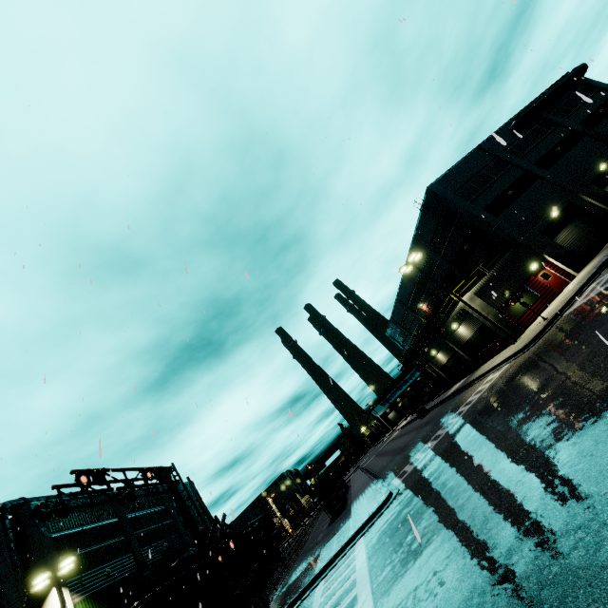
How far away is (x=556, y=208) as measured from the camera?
2788cm

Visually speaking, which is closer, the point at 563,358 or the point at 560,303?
the point at 563,358

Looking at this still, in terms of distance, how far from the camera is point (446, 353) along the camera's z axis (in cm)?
3378

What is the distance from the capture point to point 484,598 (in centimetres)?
457

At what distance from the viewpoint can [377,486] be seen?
68.4 feet

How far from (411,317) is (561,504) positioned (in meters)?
50.2

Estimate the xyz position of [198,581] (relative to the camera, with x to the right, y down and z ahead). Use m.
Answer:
(-9.30, 24.41, 26.70)

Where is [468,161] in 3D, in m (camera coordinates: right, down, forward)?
(17.33, -15.04, 31.97)

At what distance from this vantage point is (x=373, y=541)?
12.0 meters

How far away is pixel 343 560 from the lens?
13594 mm

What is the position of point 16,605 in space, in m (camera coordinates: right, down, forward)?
(-16.71, 17.53, 17.67)

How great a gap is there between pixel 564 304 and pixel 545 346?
550cm

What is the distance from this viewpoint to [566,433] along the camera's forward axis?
652 centimetres

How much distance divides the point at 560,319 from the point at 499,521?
15.8 metres

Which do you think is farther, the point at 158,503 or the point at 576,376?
the point at 158,503

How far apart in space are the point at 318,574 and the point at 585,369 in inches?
555

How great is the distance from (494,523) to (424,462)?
11.5 m

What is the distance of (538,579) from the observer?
4.05 meters

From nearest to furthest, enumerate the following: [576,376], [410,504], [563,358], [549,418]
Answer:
[549,418] < [576,376] < [563,358] < [410,504]

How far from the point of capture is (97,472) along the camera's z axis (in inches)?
468

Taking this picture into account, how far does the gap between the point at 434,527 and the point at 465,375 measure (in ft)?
95.4

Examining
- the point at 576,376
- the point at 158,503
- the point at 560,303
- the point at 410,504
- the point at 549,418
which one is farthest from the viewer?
the point at 158,503
